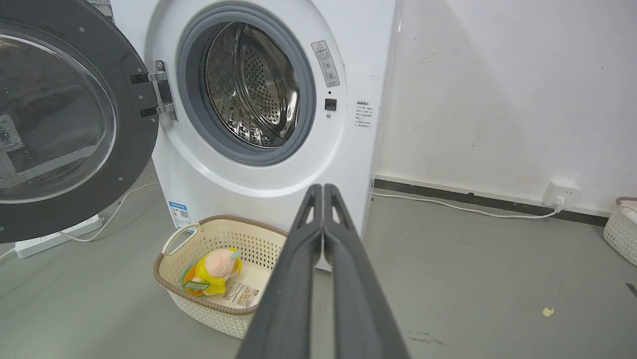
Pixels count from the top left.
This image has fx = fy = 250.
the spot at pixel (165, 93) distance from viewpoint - 23.0 in.
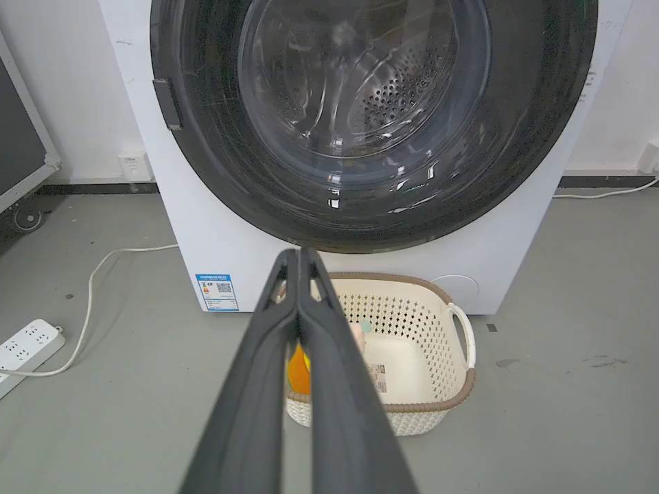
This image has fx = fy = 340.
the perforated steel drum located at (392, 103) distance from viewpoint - 18.5 in.
